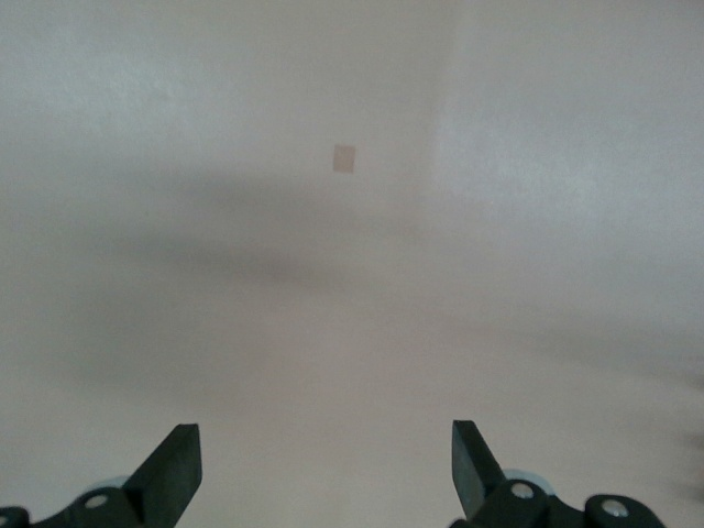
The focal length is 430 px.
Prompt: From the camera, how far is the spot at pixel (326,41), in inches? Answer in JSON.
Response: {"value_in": 18.0}

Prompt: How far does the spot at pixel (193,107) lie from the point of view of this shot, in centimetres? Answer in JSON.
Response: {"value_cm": 48.3}

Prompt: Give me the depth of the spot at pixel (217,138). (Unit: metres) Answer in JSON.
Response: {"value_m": 0.489}

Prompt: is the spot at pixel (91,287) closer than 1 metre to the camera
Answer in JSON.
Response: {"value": true}

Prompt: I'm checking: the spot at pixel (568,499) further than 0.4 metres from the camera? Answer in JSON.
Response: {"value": true}

